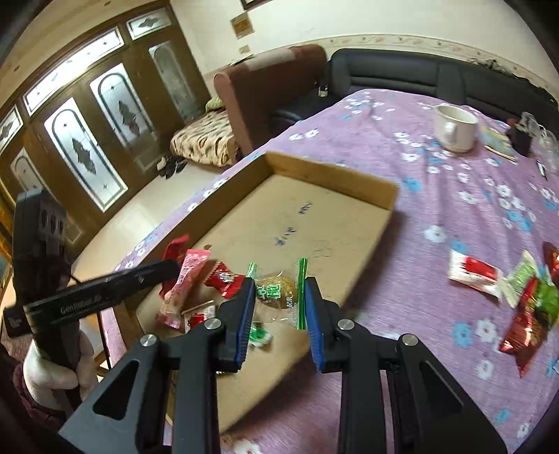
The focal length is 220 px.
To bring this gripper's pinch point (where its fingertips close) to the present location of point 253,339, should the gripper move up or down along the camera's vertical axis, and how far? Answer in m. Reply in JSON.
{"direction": "down", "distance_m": 0.050}

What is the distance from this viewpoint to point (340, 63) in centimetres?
113.0

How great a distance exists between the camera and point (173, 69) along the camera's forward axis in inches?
82.12

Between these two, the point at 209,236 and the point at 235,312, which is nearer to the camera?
the point at 235,312

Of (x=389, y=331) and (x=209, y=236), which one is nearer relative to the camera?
(x=389, y=331)

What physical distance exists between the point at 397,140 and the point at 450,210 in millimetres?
173

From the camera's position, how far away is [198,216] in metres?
0.265

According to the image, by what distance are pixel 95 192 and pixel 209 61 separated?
2.338 m

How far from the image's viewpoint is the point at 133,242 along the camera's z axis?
1.764 meters

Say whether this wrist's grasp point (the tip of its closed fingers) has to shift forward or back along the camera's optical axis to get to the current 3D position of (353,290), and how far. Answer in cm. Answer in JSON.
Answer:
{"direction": "forward", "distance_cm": 4.7}

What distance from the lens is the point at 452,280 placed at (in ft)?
0.478

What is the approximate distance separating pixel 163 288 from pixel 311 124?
0.397 meters

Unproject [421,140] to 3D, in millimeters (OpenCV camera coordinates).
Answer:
(251, -157, 287)

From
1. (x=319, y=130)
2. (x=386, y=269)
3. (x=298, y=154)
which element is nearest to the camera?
(x=386, y=269)

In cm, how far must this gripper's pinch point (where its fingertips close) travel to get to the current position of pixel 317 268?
7.8

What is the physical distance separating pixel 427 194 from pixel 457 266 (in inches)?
4.28

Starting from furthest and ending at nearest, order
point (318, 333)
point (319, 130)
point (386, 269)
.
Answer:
point (319, 130)
point (386, 269)
point (318, 333)

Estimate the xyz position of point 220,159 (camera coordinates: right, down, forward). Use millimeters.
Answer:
(-463, -588, 1658)

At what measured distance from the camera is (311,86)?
1354mm

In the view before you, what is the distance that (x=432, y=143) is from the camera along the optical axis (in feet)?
0.908

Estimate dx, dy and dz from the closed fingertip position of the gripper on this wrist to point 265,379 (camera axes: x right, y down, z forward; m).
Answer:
(-0.010, 0.082, 0.011)

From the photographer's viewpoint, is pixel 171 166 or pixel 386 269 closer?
pixel 386 269

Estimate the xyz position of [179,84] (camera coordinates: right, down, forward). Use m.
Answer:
(-1.365, -2.043, 2.270)

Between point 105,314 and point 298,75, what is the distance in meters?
1.649

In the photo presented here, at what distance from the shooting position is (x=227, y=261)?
0.760 feet

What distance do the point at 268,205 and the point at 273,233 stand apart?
4.9 centimetres

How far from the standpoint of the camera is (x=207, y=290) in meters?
0.210
